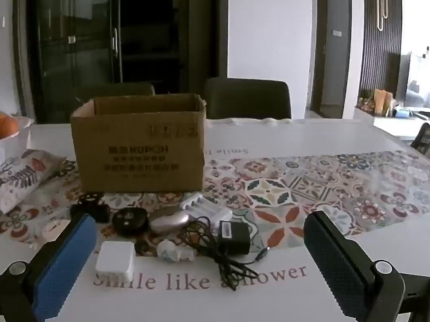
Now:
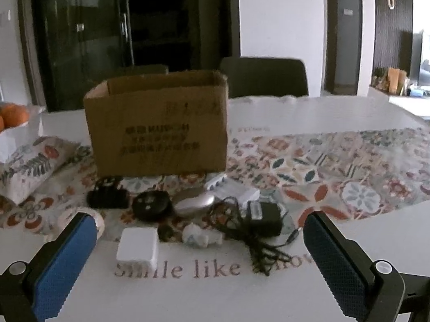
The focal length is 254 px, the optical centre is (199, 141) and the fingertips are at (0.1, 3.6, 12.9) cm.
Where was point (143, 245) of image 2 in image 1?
[120, 257]
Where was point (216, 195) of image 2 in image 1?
[190, 214]
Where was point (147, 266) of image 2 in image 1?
[123, 277]
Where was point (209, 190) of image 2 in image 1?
[184, 209]
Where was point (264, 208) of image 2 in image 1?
[234, 228]
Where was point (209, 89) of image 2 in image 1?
[188, 114]
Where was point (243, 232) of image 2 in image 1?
[213, 250]
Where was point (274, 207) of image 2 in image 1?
[245, 228]
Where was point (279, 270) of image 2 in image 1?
[246, 286]
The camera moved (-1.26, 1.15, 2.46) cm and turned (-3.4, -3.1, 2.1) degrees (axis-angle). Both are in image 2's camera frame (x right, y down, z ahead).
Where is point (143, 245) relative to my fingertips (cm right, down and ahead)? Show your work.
Same point in image 1: (120, 257)
Lens distortion: too large to triangulate
Estimated depth: about 26.9 cm
Right of the camera: about -6.4 cm
Down from the camera: about 11.9 cm
From the fingertips = (right, down, depth) - fingertips = (-6.4, 11.9, 26.9) - (0.1, 3.6, 12.9) = (-6.5, 8.3, 14.0) cm
Would closing now pinch that exact spot? no
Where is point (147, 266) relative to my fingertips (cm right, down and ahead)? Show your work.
Same point in image 1: (123, 277)
Lens distortion: too large to triangulate
Estimated depth: about 25.3 cm
Right of the camera: about -5.7 cm
Down from the camera: about 13.9 cm
From the fingertips = (right, down, depth) - fingertips = (-5.7, 13.9, 25.3) - (0.1, 3.6, 12.9) = (-5.8, 10.3, 12.4) cm
Would closing now pinch that exact spot? no
